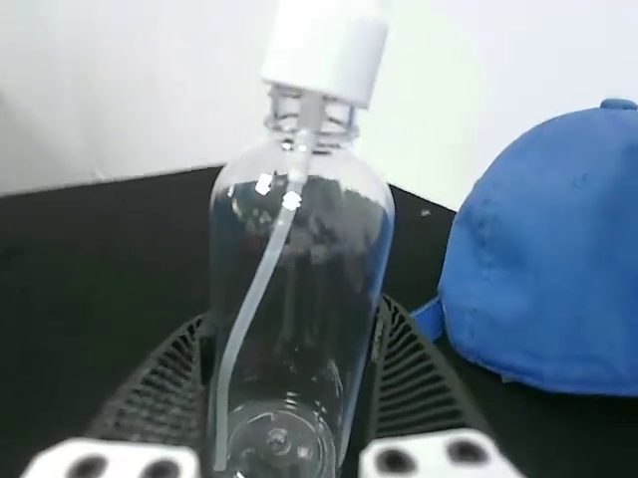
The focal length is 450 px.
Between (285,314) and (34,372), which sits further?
(34,372)

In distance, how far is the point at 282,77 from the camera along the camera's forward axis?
97 mm

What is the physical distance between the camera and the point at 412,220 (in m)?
0.376

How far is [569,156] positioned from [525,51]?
0.631 ft

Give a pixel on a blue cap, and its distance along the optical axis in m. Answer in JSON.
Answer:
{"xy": [548, 259], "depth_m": 0.189}

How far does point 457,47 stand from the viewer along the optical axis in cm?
39.2

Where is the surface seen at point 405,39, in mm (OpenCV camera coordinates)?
(88, -185, 430)

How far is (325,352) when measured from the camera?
115 mm

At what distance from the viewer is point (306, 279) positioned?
0.107 meters

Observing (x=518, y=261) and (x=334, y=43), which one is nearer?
(x=334, y=43)

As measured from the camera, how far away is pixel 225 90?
65.9cm

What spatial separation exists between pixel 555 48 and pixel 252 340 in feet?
1.097

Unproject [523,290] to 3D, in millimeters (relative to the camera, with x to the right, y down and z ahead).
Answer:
(90, 24, 195)

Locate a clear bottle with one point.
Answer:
(298, 228)

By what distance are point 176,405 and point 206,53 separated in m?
0.645

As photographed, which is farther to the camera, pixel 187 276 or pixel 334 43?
pixel 187 276

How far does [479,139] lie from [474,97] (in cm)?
3.7

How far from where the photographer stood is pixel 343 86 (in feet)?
0.312

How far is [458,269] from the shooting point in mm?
224
